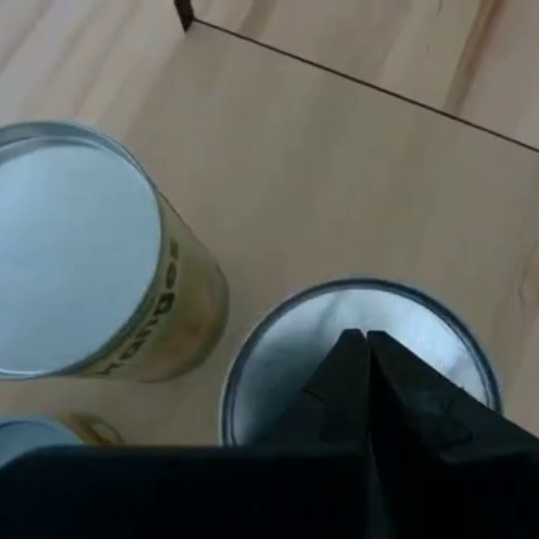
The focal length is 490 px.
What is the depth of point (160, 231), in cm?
12.9
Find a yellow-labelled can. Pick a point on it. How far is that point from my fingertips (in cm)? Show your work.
Where the fingertips would meet: at (373, 358), depth ≈ 11.0 cm
Yellow-labelled can: at (33, 246), depth ≈ 12.8 cm
Ahead = object depth - fingertip depth = 12.8 - 11.0 = 1.8 cm
Right of the fingertips ≈ -8.8 cm
Down from the fingertips ≈ -2.6 cm
Distance = √(ahead² + right² + down²) = √(1.8² + (-8.8)² + (-2.6)²) = 9.4 cm
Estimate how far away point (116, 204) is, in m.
0.131
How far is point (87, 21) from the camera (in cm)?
30.6
